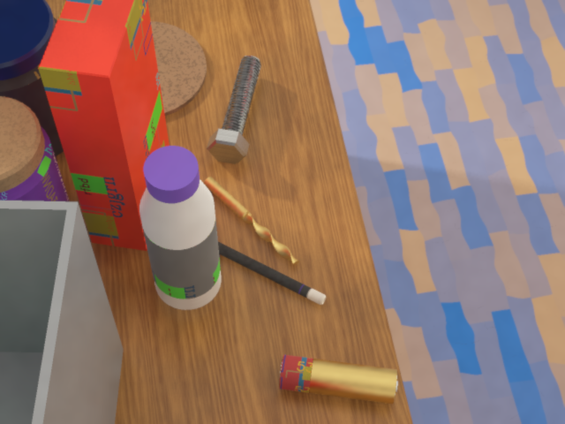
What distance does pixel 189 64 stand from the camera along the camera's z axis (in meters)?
0.741

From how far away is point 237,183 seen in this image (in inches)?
27.07

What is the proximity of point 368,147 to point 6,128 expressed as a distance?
0.973 metres

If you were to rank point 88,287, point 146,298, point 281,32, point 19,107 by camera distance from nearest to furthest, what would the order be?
point 88,287, point 19,107, point 146,298, point 281,32

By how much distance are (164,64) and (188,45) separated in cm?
2.5

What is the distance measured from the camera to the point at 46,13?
2.064 feet

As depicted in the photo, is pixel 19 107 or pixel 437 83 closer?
pixel 19 107

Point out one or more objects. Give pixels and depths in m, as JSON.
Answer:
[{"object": "pen", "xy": [271, 274], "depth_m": 0.641}, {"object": "bolt", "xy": [237, 115], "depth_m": 0.695}]

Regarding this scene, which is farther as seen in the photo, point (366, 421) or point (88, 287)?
point (366, 421)

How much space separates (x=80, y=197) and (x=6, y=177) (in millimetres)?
81

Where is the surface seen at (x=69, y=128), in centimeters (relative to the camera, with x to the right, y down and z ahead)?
(-12.0, -4.7, 55.2)

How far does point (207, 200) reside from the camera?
1.841ft

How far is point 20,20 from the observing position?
0.626 metres

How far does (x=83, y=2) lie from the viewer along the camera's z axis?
0.535 metres

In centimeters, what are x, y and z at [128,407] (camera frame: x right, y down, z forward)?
(-9.4, 11.9, 59.8)

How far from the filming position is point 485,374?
4.207 ft

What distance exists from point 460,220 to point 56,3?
31.01 inches

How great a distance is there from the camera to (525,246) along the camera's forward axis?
4.554 feet
